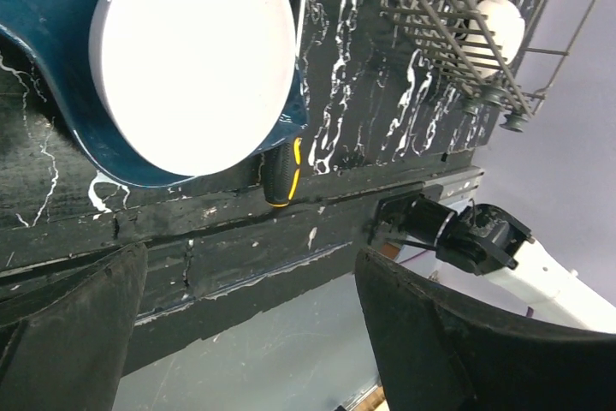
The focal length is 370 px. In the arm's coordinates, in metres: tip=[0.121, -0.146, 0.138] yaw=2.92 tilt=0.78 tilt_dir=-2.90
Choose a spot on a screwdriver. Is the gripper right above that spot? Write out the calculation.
Screwdriver: pixel (283, 157)
Spot straight below the gripper: (140, 173)
Error right in the image: about 0.123 m
Error up in the image: about -0.028 m (as if seen from straight overhead; perspective puts the point's pixel above the landing spot)
Image right, in the arm's axes = (cos(yaw), sin(yaw)) = (cos(2.92), sin(2.92)) = (-0.976, 0.220)
Image up, in the arm's axes = (-sin(yaw), cos(yaw)) = (-0.220, -0.976)
Move = error right * image right + error up * image up = 0.123 * (-0.976, 0.220) + (-0.028) * (-0.220, -0.976) = (-0.114, 0.054) m
Target = tip + move = (0.121, -0.146) + (-0.114, 0.054) = (0.007, -0.092) m
Length of the move = sqrt((-0.114)^2 + 0.054^2) = 0.126 m
Lined up (within 0.02 m)? 0.126 >= 0.02, so no
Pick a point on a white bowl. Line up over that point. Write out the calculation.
White bowl: pixel (192, 57)
Spot straight below the gripper: (140, 173)
Error right in the image: about 0.022 m
Error up in the image: about 0.063 m
Image right, in the arm's axes = (cos(yaw), sin(yaw)) = (cos(2.92), sin(2.92)) = (-0.976, 0.220)
Image up, in the arm's axes = (-sin(yaw), cos(yaw)) = (-0.220, -0.976)
Move = error right * image right + error up * image up = 0.022 * (-0.976, 0.220) + 0.063 * (-0.220, -0.976) = (-0.035, -0.057) m
Target = tip + move = (0.121, -0.146) + (-0.035, -0.057) = (0.086, -0.203) m
Length of the move = sqrt((-0.035)^2 + (-0.057)^2) = 0.067 m
Lined up already (within 0.02 m)? 0.067 >= 0.02, so no
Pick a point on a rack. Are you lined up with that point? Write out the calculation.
Rack: pixel (431, 20)
Spot straight below the gripper: (140, 173)
Error right in the image: about 0.247 m
Error up in the image: about 0.068 m
Image right, in the arm's axes = (cos(yaw), sin(yaw)) = (cos(2.92), sin(2.92)) = (-0.976, 0.220)
Image up, in the arm's axes = (-sin(yaw), cos(yaw)) = (-0.220, -0.976)
Move = error right * image right + error up * image up = 0.247 * (-0.976, 0.220) + 0.068 * (-0.220, -0.976) = (-0.256, -0.012) m
Target = tip + move = (0.121, -0.146) + (-0.256, -0.012) = (-0.135, -0.158) m
Length of the move = sqrt((-0.256)^2 + (-0.012)^2) = 0.256 m
Lined up (within 0.02 m)? 0.256 >= 0.02, so no
